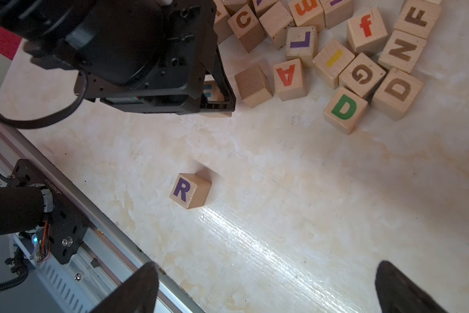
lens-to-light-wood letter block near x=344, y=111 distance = 21.0 centimetres
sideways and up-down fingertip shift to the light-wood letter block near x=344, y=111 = right: 7.5 centimetres / up: 2.4 centimetres
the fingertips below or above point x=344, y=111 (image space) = below
